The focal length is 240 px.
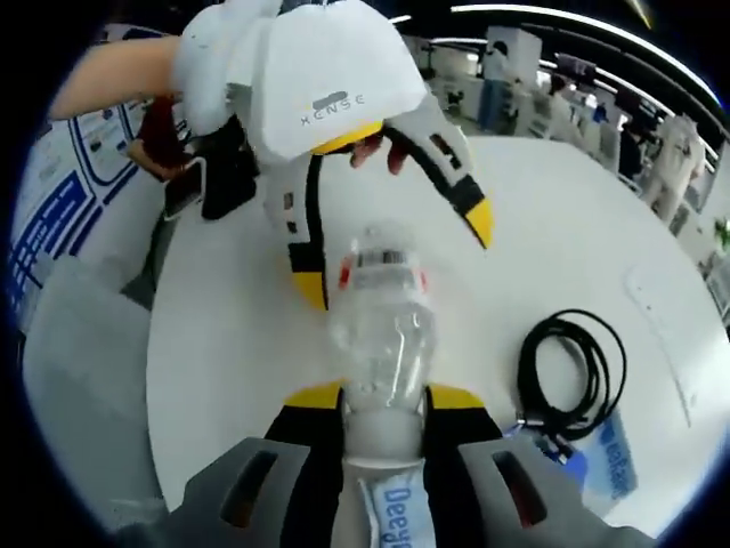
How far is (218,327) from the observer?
0.616 feet

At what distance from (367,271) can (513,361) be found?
0.139 meters

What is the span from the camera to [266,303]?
0.205 metres

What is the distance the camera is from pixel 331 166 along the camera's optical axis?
370 mm

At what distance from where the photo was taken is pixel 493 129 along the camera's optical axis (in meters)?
2.698

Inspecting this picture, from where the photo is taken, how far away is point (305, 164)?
0.388 ft

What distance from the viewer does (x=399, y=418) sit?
0.264 ft

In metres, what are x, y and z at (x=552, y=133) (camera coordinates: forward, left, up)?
(1.747, -1.860, 1.571)

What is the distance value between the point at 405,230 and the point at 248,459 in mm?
247

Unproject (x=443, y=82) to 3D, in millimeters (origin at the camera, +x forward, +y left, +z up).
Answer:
(3433, -1226, 3805)

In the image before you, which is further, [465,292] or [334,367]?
[465,292]

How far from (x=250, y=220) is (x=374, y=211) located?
0.167 meters

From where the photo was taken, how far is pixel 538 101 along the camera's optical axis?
5.541 feet

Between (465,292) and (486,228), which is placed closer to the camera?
(486,228)

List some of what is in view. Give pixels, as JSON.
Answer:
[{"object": "grey chair", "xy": [80, 343]}, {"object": "coiled black cable", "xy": [570, 377]}, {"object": "blue booklet", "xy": [609, 457]}]

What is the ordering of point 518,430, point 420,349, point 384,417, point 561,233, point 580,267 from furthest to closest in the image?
point 561,233
point 580,267
point 518,430
point 420,349
point 384,417

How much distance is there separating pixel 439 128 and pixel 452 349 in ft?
0.504

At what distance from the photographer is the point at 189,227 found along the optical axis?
0.290 m
